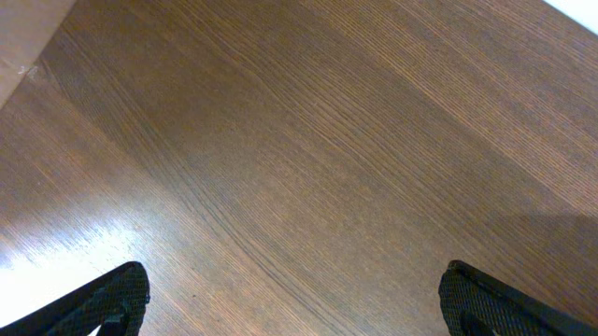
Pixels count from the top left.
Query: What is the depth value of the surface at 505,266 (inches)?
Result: approximately 12.4 in
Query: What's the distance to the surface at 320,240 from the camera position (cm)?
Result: approximately 34.2 cm
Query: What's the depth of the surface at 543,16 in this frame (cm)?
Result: approximately 31.6 cm
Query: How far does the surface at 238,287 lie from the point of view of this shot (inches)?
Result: approximately 13.9 in
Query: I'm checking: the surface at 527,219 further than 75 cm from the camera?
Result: nope
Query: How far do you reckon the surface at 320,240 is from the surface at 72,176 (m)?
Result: approximately 0.329 m
